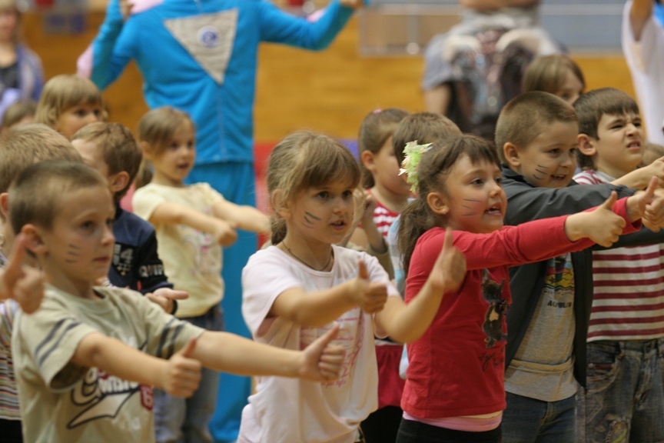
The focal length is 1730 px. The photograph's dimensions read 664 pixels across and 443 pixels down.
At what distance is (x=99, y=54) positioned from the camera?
8.08 meters

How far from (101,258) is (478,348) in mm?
1216

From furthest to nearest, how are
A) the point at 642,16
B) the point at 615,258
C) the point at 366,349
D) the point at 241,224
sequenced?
the point at 642,16, the point at 241,224, the point at 615,258, the point at 366,349

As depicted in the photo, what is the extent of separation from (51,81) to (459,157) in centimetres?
279

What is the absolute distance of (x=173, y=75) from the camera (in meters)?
8.30

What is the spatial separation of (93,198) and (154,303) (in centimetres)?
38

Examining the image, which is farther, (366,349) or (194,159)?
(194,159)

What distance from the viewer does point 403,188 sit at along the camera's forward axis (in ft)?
19.8

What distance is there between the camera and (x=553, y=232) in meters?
3.99

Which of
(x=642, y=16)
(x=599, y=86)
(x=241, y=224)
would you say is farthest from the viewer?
(x=599, y=86)

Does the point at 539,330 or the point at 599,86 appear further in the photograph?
the point at 599,86

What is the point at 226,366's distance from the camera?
3498mm

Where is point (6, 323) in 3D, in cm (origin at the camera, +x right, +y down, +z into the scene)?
(-73, 23, 391)

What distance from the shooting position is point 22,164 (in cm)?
453

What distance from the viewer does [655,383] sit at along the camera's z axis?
543 centimetres

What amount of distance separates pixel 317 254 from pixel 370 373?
1.08ft

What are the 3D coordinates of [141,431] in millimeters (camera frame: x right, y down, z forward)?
(-405, 444, 3676)

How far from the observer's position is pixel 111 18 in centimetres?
806

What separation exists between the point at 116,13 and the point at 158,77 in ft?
1.33

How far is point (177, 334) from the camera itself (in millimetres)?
3676

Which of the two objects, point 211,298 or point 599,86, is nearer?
point 211,298

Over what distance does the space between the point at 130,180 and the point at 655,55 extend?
12.1 ft

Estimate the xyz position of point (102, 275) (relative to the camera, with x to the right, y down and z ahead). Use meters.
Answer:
(-0.49, 0.11, 3.67)
